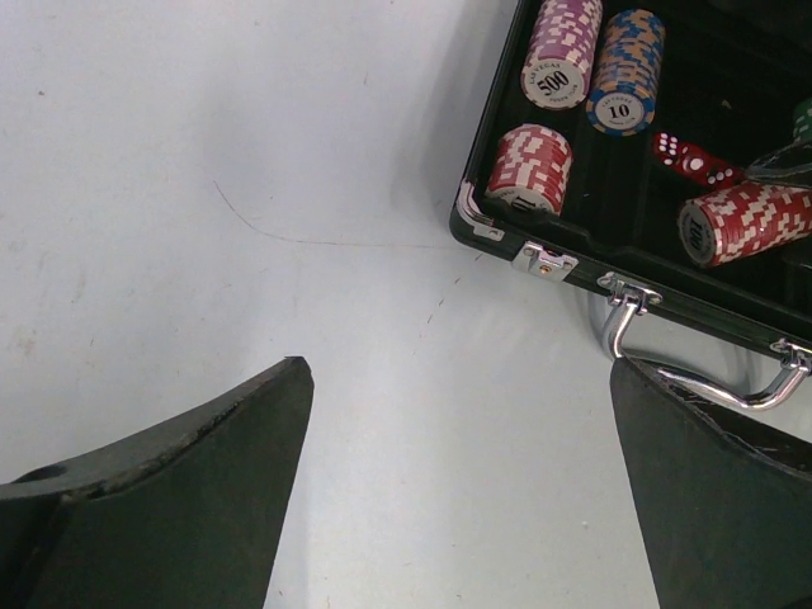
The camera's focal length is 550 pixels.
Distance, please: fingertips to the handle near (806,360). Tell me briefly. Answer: From the end effector fingertips to the handle near (806,360) it is 0.230 m.
